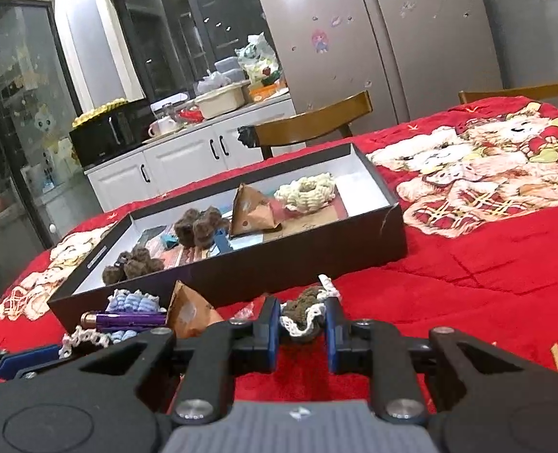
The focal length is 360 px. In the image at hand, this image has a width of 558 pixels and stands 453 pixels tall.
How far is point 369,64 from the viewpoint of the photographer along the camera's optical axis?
4.180 feet

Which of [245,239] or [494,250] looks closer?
[494,250]

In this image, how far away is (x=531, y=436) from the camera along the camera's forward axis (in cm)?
4.0

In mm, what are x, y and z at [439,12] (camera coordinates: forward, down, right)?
(1140, -851, 624)

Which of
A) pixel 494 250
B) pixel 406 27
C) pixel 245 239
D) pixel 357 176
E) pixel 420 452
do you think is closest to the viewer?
pixel 420 452

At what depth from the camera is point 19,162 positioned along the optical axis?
5.148ft

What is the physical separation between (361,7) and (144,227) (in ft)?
3.97

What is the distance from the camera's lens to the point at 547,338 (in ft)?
0.43

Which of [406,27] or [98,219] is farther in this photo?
[406,27]

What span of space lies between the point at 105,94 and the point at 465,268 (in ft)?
8.25

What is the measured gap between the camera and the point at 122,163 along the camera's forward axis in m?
1.92

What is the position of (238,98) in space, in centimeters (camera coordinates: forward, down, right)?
(182.1, -67.7, -22.0)

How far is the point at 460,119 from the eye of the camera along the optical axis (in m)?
0.48

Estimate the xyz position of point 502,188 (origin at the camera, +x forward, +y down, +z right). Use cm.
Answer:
(27.3, -3.3, 19.7)

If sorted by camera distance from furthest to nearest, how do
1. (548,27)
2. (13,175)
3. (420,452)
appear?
(13,175), (548,27), (420,452)

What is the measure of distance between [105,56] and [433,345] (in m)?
2.58

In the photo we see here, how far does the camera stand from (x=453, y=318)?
0.569ft

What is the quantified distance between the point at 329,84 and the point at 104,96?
65.12 inches

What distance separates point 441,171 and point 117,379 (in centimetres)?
34.9

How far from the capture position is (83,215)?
2.07m

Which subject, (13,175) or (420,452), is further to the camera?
(13,175)

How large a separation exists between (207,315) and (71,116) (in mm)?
2423

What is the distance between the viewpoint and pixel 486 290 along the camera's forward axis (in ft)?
0.59
